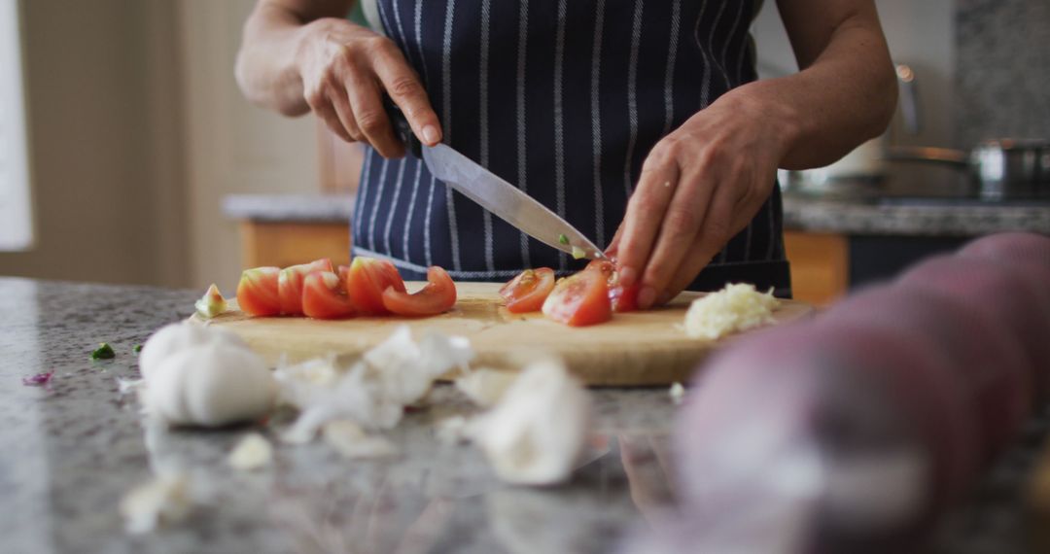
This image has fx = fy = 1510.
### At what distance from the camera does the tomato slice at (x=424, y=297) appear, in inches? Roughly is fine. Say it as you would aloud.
Forty-one inches

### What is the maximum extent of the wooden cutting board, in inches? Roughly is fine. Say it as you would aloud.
Fifteen inches

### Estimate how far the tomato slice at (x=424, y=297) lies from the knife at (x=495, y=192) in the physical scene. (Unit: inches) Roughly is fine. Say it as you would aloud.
Five inches

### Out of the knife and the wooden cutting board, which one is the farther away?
The knife

